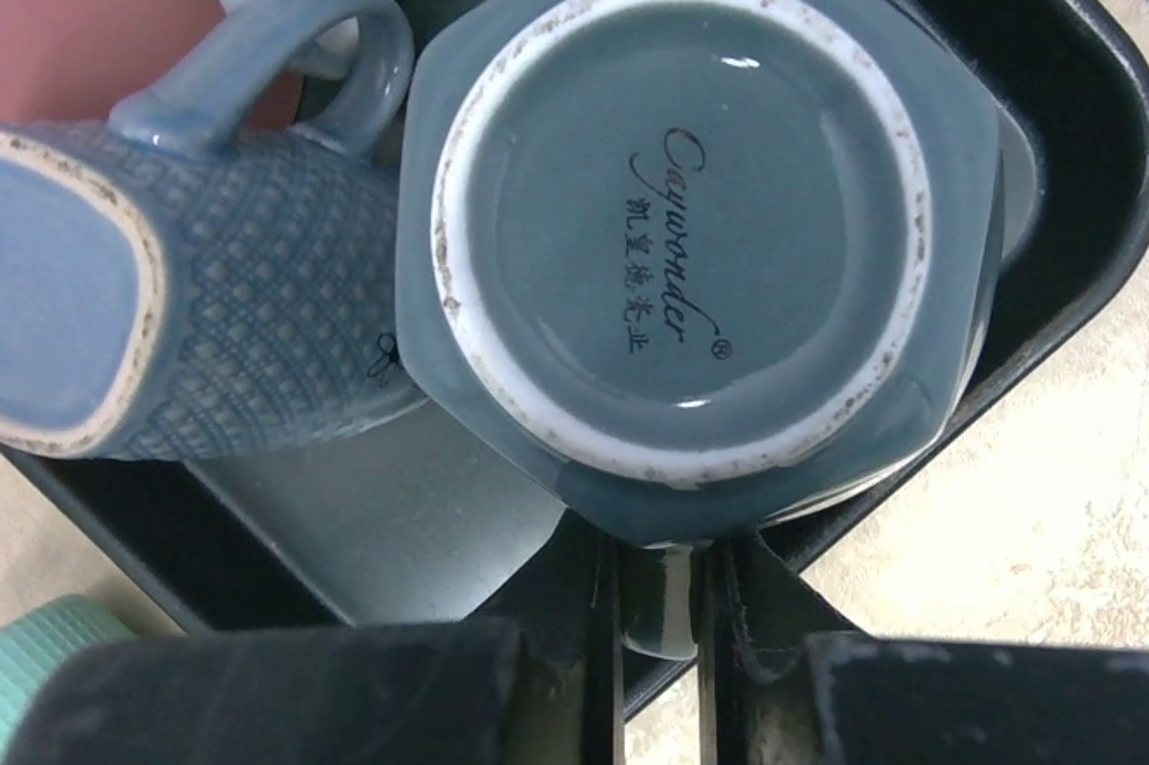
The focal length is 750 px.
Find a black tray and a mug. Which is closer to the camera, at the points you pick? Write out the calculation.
Black tray: at (371, 528), depth ≈ 19.9 cm
Mug: at (161, 246), depth ≈ 10.2 cm
Compare the depths: 10.2 < 19.9
Answer: mug
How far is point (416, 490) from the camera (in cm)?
19.6
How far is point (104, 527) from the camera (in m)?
0.18
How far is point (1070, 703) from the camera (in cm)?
3.5
